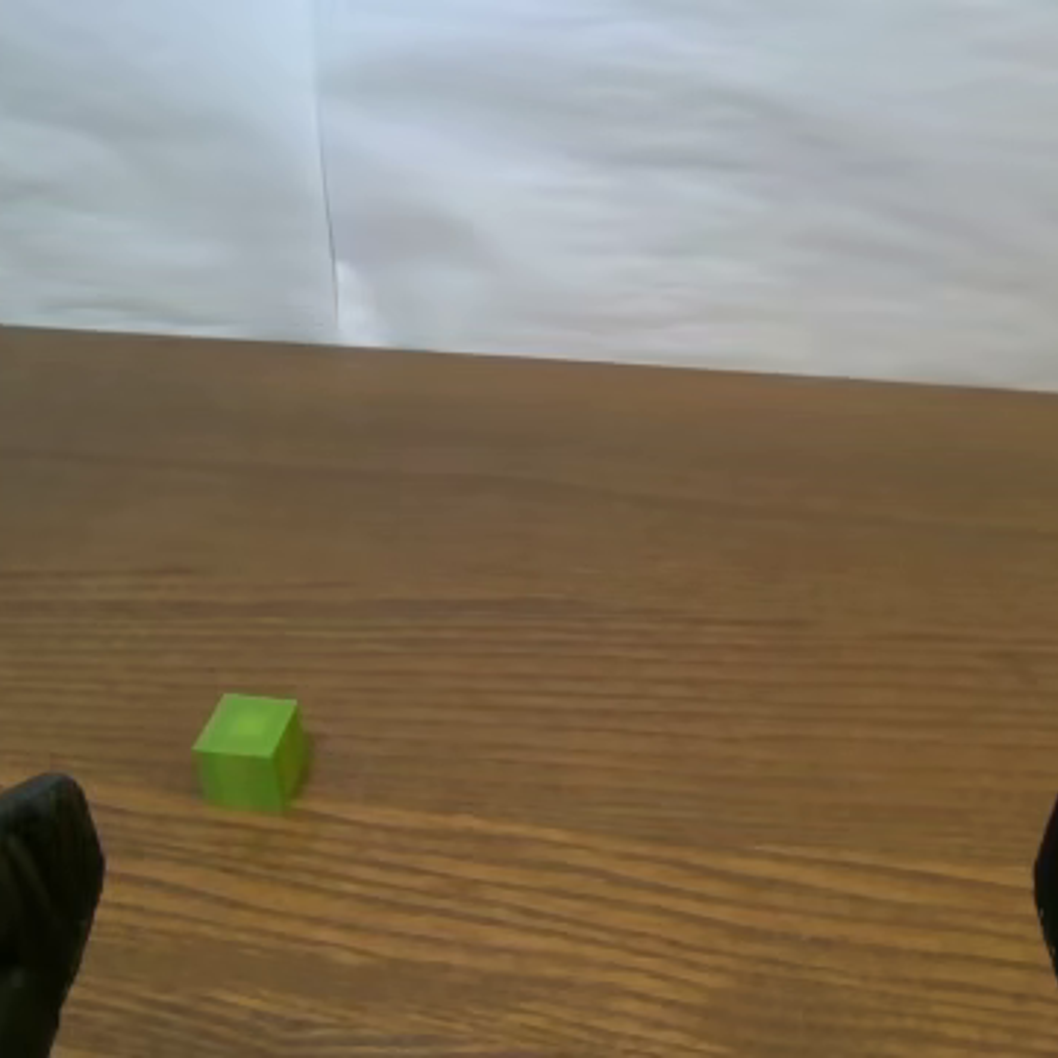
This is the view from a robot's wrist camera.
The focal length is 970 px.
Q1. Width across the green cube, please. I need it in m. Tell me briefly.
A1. Looks like 0.036 m.

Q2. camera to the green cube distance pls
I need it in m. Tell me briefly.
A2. Depth: 0.308 m.

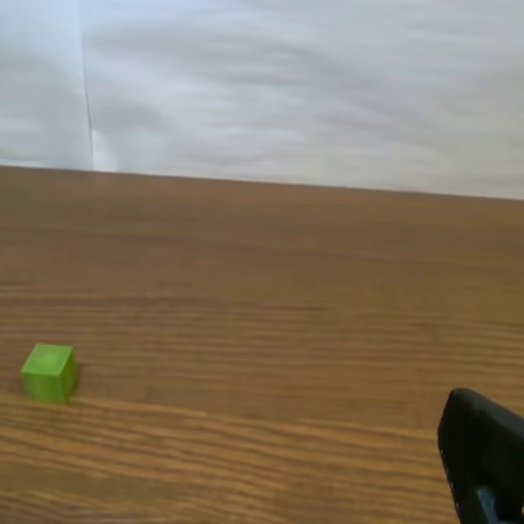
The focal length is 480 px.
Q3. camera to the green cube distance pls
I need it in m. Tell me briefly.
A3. Depth: 0.308 m.

